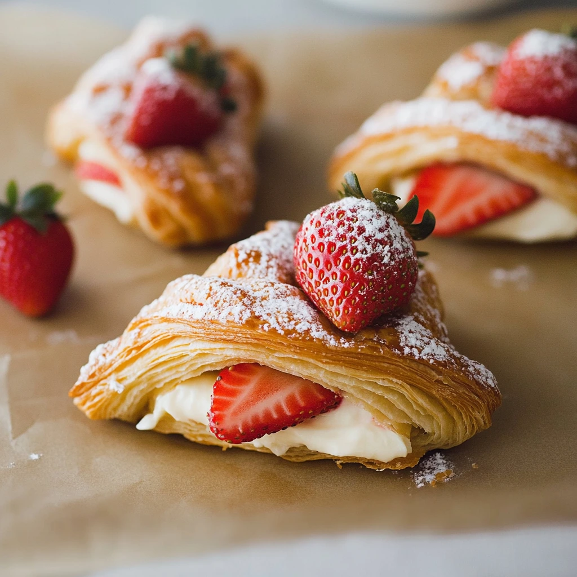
1. How much length does the strawberry slice in pastry seen at (466, 196) have?
1) 0.9cm 2) 1.9cm 3) 4.2cm
3
2. Quick one: is the strawberry with green stem seen at (360, 255) under 5.2cm wide?
1) Yes 2) No
1
3. Which is the more distant of the strawberry slice in pastry seen at (466, 196) and the sliced strawberry seen at (262, 402)?
1) the sliced strawberry 2) the strawberry slice in pastry
2
4. I want to know how far the strawberry with green stem seen at (360, 255) is from the fruit-topped pastry seen at (301, 346).
1) 5.8cm 2) 4.0cm 3) 2.7cm 4) 8.3cm
3
5. Need the fruit-topped pastry seen at (301, 346)'s length.
1) 10.2cm 2) 6.7cm
1
